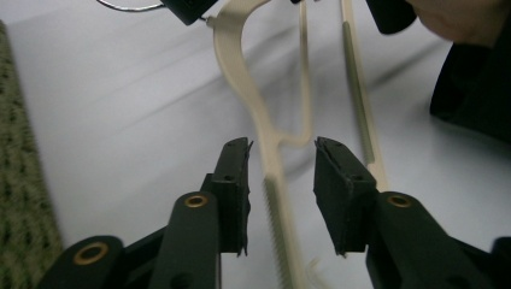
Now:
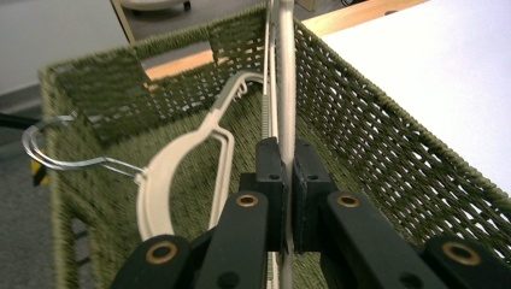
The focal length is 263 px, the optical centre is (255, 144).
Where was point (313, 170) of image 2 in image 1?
on the gripper
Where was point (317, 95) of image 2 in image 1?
out of view
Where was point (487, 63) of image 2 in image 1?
out of view
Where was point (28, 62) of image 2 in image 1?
out of view
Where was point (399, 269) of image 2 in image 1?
on the gripper
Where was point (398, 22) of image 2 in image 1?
out of view
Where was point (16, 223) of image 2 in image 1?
out of view
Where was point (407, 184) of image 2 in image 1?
out of view
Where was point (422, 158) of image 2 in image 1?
out of view
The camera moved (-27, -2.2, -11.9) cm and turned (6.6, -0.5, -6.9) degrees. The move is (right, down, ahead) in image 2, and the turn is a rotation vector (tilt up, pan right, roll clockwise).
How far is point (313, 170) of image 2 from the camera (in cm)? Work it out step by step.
Same point in image 1: it moves with the camera, so can't triangulate
Depth by eye ≈ 8.3 cm
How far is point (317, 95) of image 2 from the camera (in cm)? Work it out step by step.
Same point in image 1: out of view, so can't triangulate
Depth by eye ≈ 30.6 cm
